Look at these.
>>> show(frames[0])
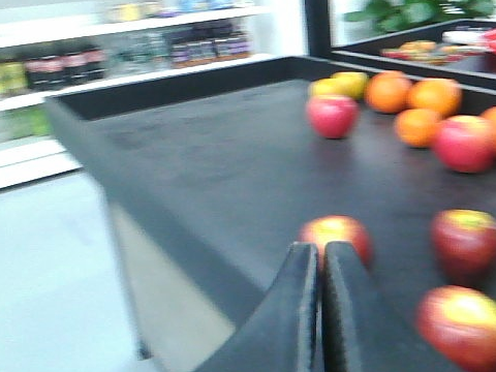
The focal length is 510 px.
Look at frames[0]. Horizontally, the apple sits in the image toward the right.
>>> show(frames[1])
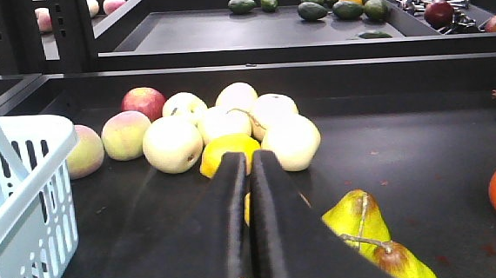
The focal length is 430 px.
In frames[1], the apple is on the left.
